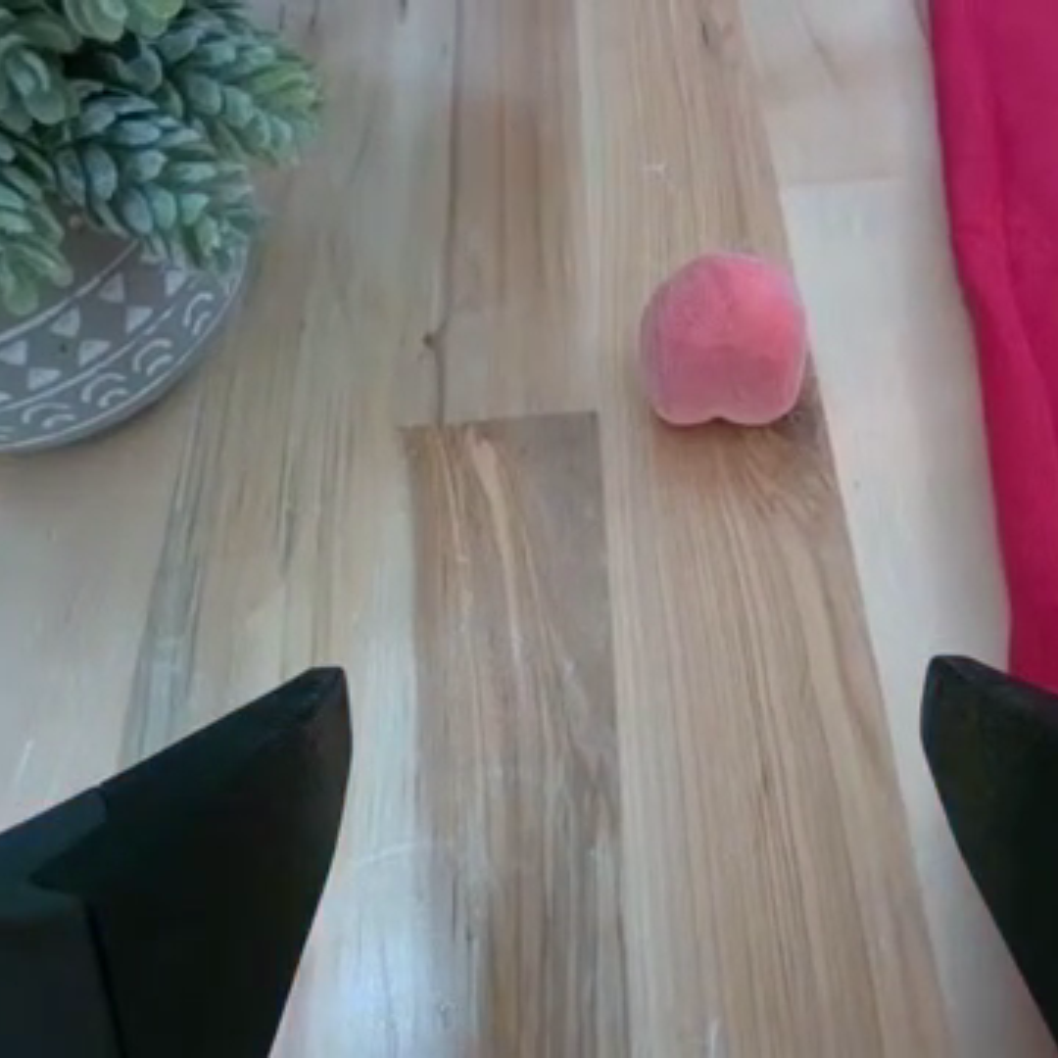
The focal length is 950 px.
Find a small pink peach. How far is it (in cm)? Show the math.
Pixel: (727, 336)
Edges: (639, 339), (806, 339)
Apparent size = 806 - 639 = 167 px
True size ≈ 3.1 cm
Distance from the camera = focal length * true size / apparent size = 950 * 3.1 / 167 = 17.6 cm
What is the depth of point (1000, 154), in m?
0.211
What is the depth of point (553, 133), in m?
0.236
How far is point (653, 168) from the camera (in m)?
0.225
